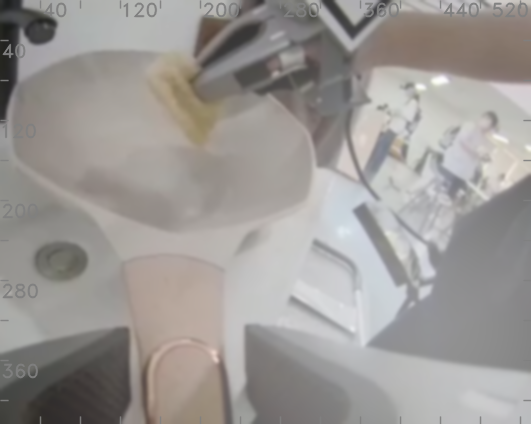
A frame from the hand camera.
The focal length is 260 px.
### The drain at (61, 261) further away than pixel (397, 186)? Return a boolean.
False

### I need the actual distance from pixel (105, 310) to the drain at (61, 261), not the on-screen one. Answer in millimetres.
About 79 millimeters.

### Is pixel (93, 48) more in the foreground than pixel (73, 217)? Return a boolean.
False

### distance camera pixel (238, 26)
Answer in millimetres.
About 222 millimeters.

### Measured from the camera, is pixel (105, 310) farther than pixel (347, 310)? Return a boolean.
False

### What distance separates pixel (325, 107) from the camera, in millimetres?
About 253 millimeters.

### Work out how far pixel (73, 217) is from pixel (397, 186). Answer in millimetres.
About 3736 millimeters.

